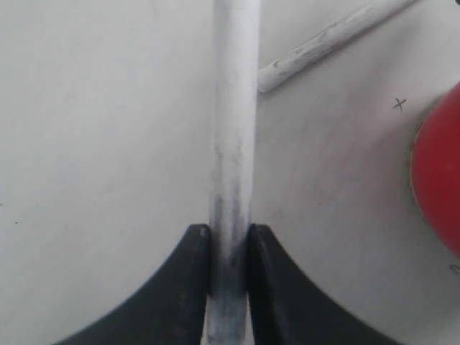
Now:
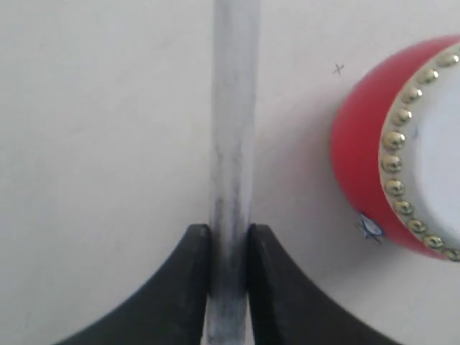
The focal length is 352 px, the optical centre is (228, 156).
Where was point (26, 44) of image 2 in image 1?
[50, 97]
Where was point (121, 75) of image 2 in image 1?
[155, 125]
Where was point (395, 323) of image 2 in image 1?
out of view
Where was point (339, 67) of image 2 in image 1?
[400, 101]
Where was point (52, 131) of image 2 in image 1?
[81, 190]
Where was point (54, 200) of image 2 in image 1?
[84, 268]
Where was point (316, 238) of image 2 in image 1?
[387, 303]
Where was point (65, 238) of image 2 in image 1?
[96, 313]
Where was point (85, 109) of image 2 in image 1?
[116, 165]
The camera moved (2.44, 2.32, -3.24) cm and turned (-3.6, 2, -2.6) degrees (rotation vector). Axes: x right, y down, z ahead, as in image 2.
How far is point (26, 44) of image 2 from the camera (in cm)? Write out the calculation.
Same point in image 1: (50, 97)
Lens distortion: small
Without the rotation = (50, 97) rotated by (3.6, -2, 2.6) degrees = (35, 64)
Parallax in y = 64 - 44 = 20 px
Pixels from centre = 64 - 156 = -92 px
Depth = (focal length × move down - pixels from centre × move ahead) / parallax = (352 × 2.32 - (-92) × (-3.24)) / 20 = (816.64 - 298.08) / 20 = 518.56 / 20 = 25.9 cm
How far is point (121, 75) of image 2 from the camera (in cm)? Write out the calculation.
Same point in image 1: (155, 125)
Lens distortion: small
Without the rotation = (155, 125) rotated by (3.6, -2, 2.6) degrees = (143, 99)
Parallax in y = 99 - 75 = 24 px
Pixels from centre = 99 - 156 = -57 px
Depth = (focal length × move down - pixels from centre × move ahead) / parallax = (352 × 2.32 - (-57) × (-3.24)) / 24 = (816.64 - 184.68) / 24 = 631.96 / 24 = 26.3 cm
